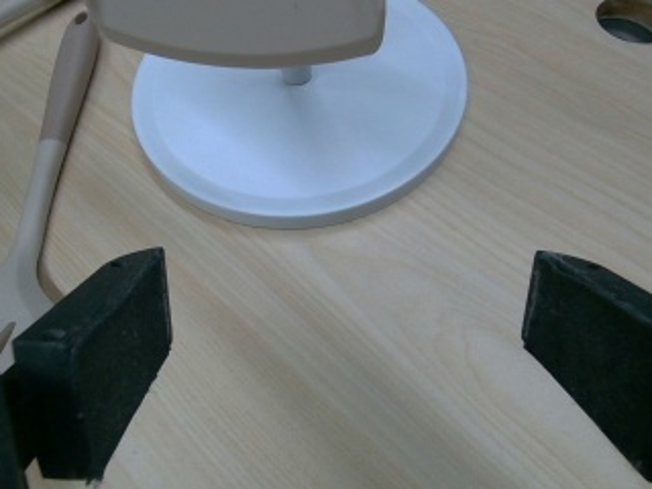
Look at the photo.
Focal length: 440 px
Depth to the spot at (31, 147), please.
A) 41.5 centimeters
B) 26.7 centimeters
B) 26.7 centimeters
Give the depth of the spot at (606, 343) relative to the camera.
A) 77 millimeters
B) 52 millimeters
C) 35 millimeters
A) 77 millimeters
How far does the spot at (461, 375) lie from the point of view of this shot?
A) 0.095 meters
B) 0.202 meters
B) 0.202 meters
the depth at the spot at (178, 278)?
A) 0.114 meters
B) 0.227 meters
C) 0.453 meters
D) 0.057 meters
B) 0.227 meters
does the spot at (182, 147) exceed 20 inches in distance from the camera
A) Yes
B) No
B) No
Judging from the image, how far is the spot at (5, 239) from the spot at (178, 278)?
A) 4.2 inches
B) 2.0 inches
A) 4.2 inches
